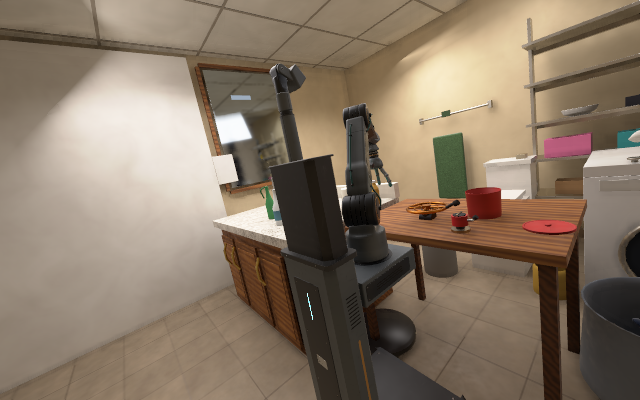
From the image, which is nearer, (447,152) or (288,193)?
(288,193)

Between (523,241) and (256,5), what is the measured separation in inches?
99.28

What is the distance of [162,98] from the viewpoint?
2442mm

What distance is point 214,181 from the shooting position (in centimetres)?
276.0

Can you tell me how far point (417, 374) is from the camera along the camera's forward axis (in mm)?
1065

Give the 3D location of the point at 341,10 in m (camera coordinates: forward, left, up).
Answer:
(2.395, -0.211, 1.861)

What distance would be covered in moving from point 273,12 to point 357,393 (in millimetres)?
2777

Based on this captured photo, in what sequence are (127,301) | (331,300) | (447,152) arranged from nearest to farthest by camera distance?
(331,300) < (127,301) < (447,152)

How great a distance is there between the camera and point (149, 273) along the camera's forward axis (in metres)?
2.386

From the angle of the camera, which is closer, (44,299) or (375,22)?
(44,299)

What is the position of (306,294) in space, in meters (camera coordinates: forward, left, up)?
(0.723, 0.040, -0.280)

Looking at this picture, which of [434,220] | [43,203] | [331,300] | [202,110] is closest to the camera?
[331,300]

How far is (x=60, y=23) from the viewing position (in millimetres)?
1856

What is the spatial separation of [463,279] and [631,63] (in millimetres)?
2092

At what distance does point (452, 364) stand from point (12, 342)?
10.222 ft

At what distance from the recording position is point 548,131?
243.2 centimetres

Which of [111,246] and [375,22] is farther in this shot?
[375,22]

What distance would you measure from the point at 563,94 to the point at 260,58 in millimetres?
3234

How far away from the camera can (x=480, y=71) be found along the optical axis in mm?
2725

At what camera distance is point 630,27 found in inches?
75.98

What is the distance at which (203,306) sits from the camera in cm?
251.9

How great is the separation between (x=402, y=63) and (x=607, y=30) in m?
1.906

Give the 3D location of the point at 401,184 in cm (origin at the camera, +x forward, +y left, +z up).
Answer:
(384.6, -128.6, 24.4)
